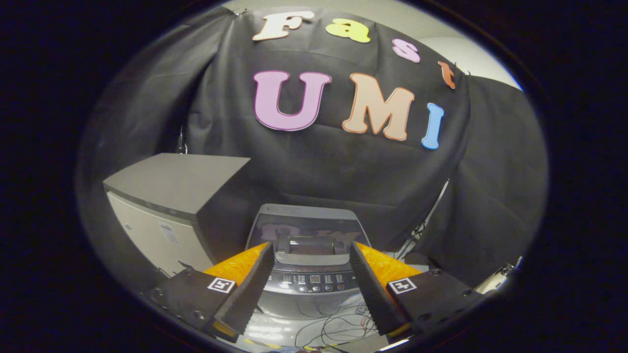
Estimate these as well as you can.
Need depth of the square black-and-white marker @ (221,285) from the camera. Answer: 59 mm
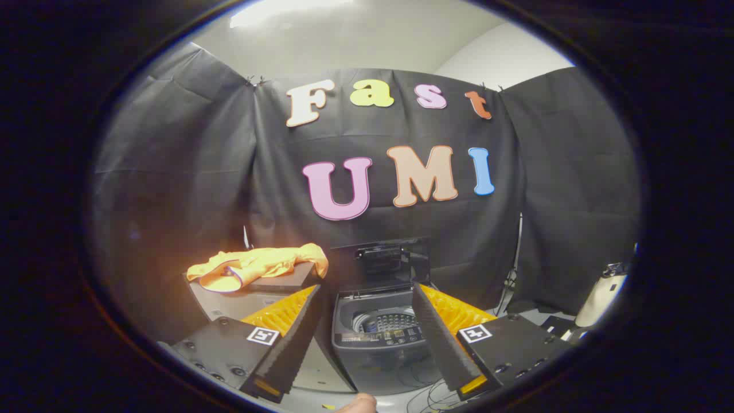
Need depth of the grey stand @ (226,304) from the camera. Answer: 257 mm
